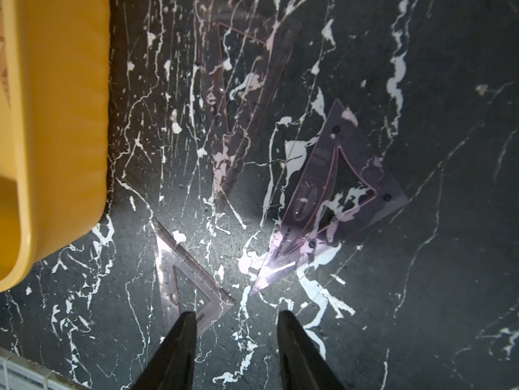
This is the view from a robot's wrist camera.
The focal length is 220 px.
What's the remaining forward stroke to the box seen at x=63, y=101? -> 2.4 in
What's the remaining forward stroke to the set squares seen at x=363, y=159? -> 2.3 in
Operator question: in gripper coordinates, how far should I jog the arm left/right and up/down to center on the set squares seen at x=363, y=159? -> Right: 2.8 in and up: 2.0 in
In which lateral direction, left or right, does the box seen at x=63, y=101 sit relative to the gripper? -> Left
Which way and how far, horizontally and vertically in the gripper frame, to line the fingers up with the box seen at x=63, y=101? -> Left: 3.7 in and up: 3.1 in
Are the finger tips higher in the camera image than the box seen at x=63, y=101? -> No
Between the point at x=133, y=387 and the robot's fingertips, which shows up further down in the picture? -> The point at x=133, y=387
